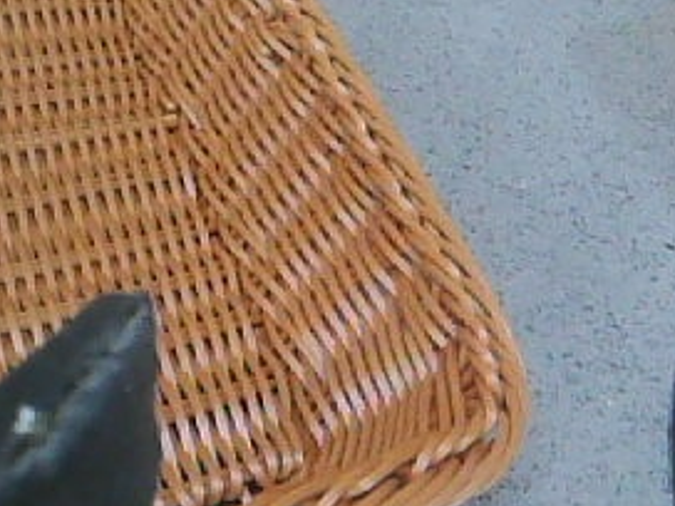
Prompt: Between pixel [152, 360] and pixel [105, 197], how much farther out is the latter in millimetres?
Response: 261 mm.

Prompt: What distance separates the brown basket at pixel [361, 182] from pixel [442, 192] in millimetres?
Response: 94 mm.

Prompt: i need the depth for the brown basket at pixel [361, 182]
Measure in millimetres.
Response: 330 mm.

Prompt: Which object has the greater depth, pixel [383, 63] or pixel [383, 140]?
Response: Pixel [383, 63].

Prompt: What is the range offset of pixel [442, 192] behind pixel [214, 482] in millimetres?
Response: 107 mm.

